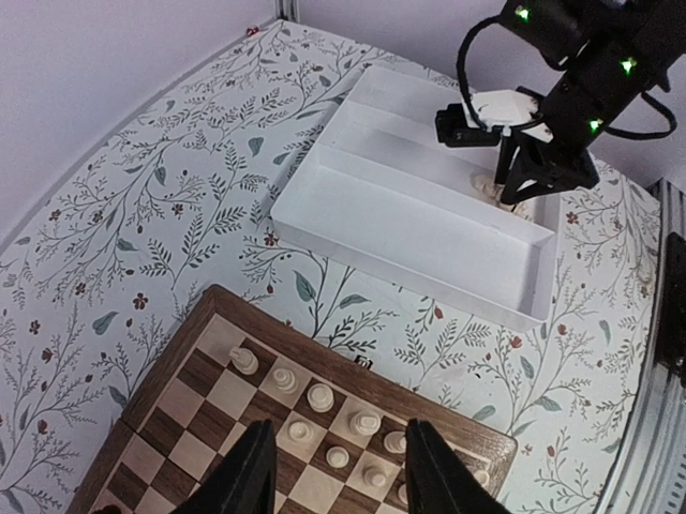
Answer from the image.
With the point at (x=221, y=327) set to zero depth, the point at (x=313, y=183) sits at ten centimetres.
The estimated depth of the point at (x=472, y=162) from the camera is forty centimetres.
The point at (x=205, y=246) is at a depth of thirty-four centimetres.
